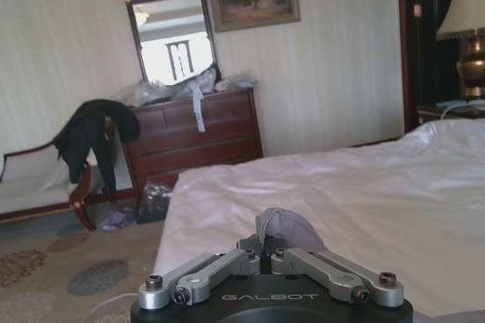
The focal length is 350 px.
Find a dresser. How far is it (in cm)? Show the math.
Location: (195, 133)
Endpoints: (126, 156), (259, 131)
Size in pixels = sqrt((259 - 126)**2 + (156 - 131)**2) = 135 px
Physical size ~ 115.5 cm
Depth = focal length * physical size / size in pixels = 350 * 115.5 / 135 = 299.4 cm
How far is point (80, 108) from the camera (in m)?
2.73
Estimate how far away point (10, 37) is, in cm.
310.4
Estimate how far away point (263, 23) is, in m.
3.27
